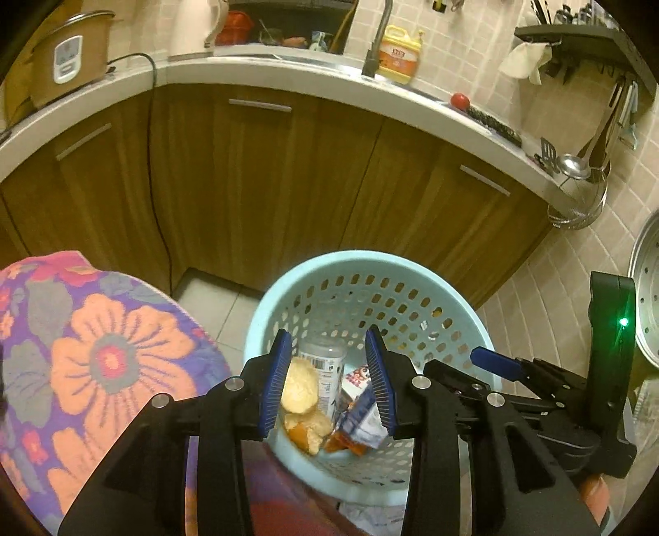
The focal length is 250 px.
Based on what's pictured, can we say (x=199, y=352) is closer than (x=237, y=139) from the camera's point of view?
Yes

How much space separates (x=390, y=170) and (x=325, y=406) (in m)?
0.449

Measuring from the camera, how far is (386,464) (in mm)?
237

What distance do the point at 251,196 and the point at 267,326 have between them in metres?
0.479

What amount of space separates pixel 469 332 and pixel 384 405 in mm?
248

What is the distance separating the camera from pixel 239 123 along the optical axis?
459mm

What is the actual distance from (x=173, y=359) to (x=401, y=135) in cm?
49.4

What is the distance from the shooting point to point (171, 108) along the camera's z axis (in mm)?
427

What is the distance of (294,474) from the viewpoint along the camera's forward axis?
13.6 centimetres

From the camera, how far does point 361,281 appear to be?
0.318m

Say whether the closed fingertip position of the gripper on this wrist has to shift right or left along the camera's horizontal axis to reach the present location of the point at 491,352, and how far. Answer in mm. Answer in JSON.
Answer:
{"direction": "right", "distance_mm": 148}

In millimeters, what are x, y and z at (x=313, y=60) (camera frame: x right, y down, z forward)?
(-59, -774, 686)

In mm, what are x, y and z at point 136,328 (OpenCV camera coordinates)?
(-122, 35, 124)

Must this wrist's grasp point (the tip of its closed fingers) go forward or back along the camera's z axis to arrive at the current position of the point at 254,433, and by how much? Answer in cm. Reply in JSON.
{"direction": "back", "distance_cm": 6.7}

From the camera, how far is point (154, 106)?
1.245 feet

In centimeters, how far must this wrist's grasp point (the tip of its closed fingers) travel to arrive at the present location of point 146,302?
12.9

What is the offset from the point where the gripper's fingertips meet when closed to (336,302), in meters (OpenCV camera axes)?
(0.010, 0.004, 0.202)

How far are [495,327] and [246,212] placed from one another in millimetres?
791

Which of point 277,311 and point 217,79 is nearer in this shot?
point 277,311

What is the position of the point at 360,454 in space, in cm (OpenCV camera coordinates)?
(4.6, 27.2, 30.8)

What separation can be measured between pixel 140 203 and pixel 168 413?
64.5 centimetres

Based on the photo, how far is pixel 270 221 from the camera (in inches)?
25.48

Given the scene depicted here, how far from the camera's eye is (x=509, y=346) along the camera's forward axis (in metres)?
0.549

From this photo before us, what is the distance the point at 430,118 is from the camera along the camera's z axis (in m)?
0.375

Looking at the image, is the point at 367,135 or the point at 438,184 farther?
the point at 438,184

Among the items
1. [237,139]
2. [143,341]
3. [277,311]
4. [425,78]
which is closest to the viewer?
[143,341]

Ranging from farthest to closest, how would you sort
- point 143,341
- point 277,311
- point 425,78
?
point 425,78 > point 277,311 > point 143,341
